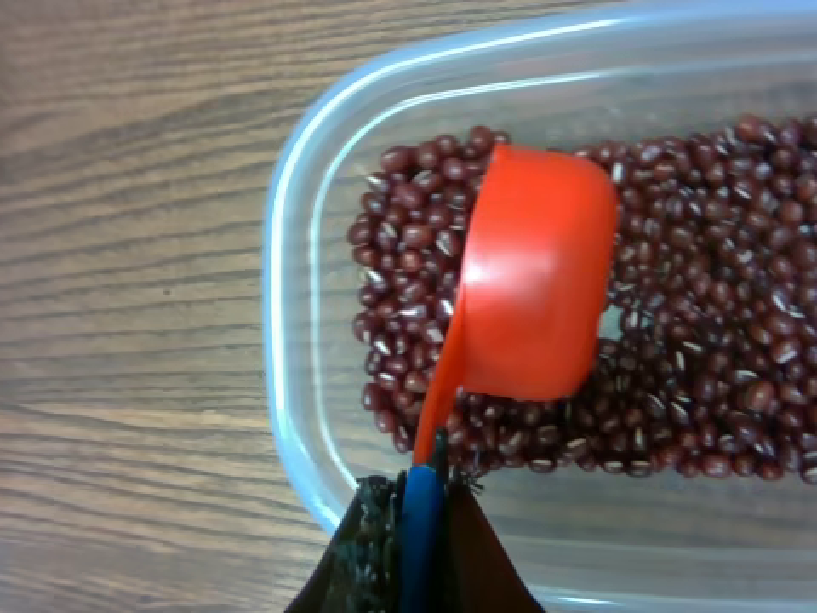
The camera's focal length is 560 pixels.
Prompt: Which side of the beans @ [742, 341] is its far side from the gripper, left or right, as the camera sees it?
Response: Right.

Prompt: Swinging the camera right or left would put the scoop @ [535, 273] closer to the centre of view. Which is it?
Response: Right.

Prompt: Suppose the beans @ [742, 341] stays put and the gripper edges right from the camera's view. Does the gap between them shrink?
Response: Yes.

